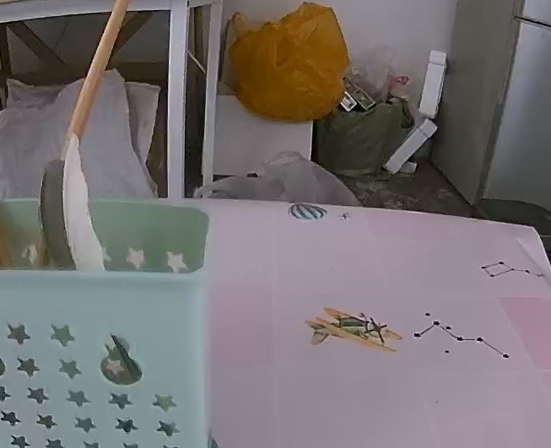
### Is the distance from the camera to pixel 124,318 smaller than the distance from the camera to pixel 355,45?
yes

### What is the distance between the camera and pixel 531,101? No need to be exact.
Around 1.59 m.

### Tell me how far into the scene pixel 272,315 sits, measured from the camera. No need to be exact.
0.39 m from the camera.

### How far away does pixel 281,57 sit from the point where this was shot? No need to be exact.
It's about 1.65 m away.

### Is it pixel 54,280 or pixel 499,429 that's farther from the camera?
Farther: pixel 499,429

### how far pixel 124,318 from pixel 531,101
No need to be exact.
Roughly 1.75 m.

